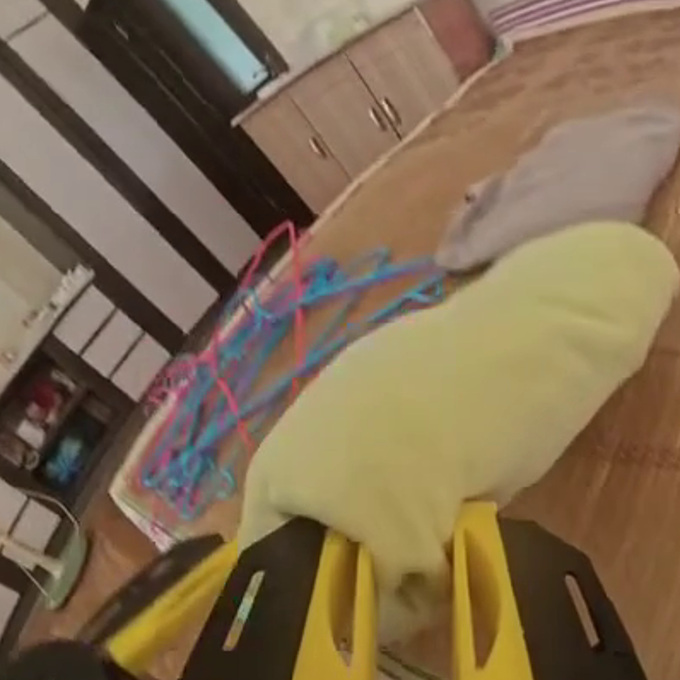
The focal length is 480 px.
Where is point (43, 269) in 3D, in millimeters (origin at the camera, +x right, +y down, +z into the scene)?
(-2062, -624, 3160)

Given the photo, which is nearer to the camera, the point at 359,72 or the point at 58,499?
the point at 359,72

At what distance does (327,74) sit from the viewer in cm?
202.5

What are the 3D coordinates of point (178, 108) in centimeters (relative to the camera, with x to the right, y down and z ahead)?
(-113.4, -167.9, 327.0)

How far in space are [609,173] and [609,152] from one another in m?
0.062

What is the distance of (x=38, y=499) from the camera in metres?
2.626

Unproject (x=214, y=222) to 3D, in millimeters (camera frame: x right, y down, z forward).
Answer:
(-899, -868, 3507)

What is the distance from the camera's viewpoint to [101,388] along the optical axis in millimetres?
2974

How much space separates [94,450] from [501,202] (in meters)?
3.090

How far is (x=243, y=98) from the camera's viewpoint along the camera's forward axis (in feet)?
10.292

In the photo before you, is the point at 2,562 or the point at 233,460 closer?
the point at 233,460

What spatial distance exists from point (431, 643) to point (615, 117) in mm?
740

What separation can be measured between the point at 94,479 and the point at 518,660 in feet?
10.840

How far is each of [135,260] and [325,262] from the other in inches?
105.32

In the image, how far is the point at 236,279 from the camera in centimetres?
356.4

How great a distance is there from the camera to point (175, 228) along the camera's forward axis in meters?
3.331

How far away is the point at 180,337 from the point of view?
330.6cm

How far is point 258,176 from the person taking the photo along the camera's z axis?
3.513m

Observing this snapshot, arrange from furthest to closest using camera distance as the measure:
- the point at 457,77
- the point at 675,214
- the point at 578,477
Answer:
the point at 457,77 → the point at 675,214 → the point at 578,477

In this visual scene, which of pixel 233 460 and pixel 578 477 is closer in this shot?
pixel 578 477

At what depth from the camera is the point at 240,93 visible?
3.118 meters

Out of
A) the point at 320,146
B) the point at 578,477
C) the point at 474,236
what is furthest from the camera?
the point at 320,146

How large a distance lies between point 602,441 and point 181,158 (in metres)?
3.613
